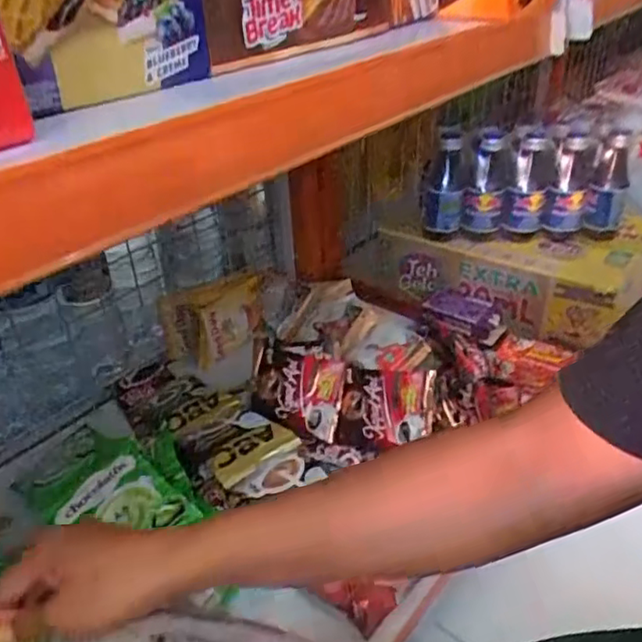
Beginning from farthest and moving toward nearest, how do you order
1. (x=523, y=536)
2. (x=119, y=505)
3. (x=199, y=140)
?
(x=119, y=505) → (x=523, y=536) → (x=199, y=140)

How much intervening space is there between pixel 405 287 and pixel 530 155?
0.239 metres

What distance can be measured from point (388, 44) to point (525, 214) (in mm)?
370

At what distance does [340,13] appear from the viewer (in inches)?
17.69

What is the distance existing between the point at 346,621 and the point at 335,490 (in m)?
0.193

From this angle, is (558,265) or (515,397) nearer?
(515,397)

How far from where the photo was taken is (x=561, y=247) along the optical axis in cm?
81.4

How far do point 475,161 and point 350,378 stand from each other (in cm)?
34.0

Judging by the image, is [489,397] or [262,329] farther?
[262,329]

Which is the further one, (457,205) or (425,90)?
(457,205)

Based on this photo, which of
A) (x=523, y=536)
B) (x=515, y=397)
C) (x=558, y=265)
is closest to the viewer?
(x=523, y=536)

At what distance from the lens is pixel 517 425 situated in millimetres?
349

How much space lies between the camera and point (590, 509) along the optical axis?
0.343m

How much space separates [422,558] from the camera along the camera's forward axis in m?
0.355

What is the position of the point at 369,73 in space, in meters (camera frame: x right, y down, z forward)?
(0.032, -0.163, 0.404)

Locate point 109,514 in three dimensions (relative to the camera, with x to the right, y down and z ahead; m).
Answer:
(-0.178, 0.163, 0.517)

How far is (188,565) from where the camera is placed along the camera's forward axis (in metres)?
0.340

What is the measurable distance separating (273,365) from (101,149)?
0.418 metres

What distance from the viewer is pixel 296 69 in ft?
1.440

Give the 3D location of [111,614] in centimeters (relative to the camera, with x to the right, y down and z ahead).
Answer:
(-11.3, 15.8, 33.0)

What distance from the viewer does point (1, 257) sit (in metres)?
0.245

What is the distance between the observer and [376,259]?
881 mm

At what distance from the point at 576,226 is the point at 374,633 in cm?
58.4
